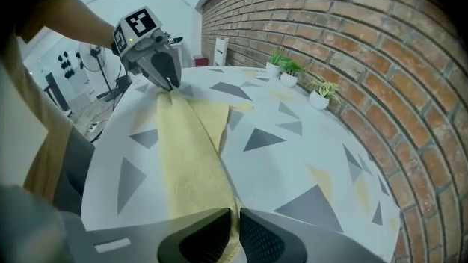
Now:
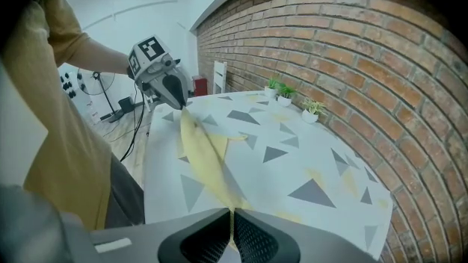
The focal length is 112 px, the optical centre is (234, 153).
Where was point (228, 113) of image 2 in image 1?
[214, 84]
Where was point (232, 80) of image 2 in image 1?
[233, 58]
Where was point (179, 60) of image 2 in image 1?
[180, 38]
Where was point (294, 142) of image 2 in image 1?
[296, 127]
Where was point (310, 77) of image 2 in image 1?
[323, 54]
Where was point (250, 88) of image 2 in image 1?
[251, 66]
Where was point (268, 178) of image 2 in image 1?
[247, 177]
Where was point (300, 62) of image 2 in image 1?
[312, 36]
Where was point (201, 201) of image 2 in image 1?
[138, 200]
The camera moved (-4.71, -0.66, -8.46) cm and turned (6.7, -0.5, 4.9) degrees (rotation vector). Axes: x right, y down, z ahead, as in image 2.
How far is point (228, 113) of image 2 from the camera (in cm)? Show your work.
In image 1: (214, 84)
Lens distortion: too large to triangulate
Depth by eye: about 38.7 cm
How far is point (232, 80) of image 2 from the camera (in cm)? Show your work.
In image 1: (233, 58)
Lens distortion: too large to triangulate
Depth by eye: about 95.6 cm
